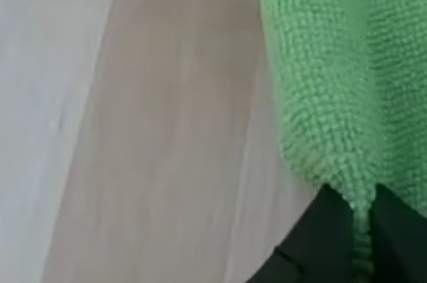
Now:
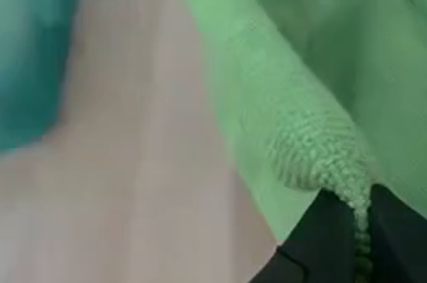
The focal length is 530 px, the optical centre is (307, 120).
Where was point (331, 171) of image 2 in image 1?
moved
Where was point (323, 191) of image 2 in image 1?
on the gripper
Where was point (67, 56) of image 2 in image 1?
out of view
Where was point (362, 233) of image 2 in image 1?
on the gripper
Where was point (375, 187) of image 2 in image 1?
on the gripper
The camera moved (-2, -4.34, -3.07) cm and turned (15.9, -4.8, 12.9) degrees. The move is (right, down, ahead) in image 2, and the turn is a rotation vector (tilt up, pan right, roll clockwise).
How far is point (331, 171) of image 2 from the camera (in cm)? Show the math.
Match in image 1: it moved, so can't triangulate
Depth ~ 10.4 cm
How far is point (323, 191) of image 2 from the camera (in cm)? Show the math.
Match in image 1: it moves with the camera, so can't triangulate
Depth ~ 10.3 cm
